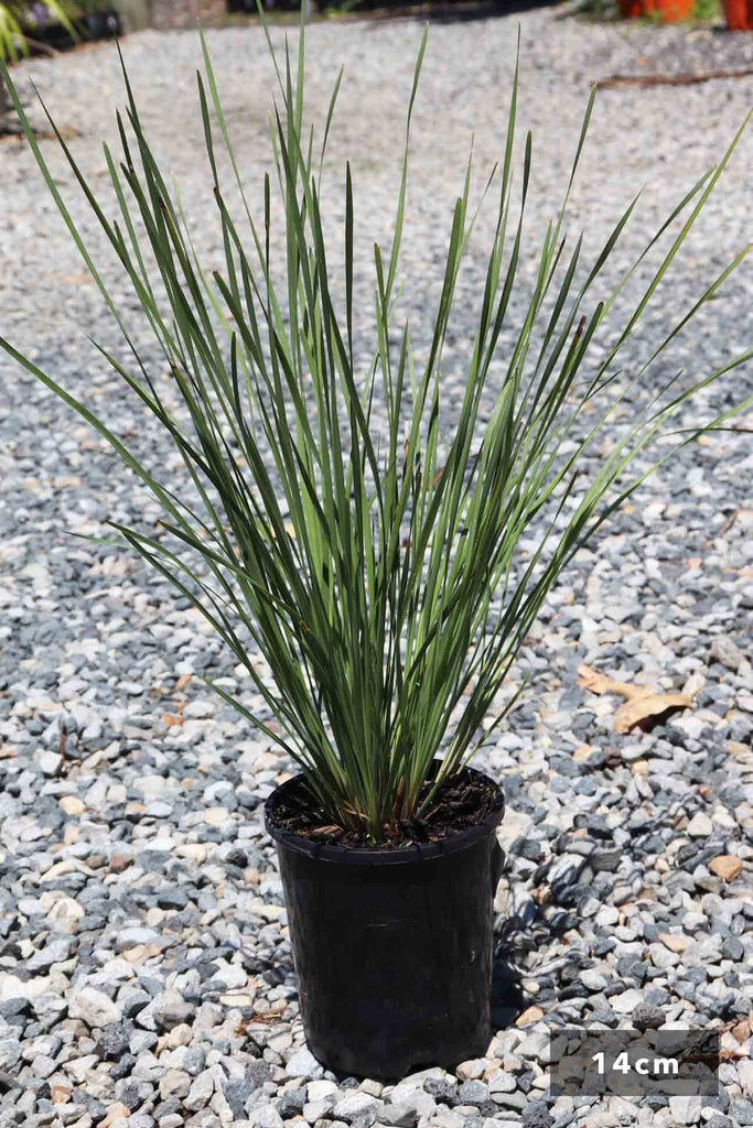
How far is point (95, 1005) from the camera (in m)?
1.673
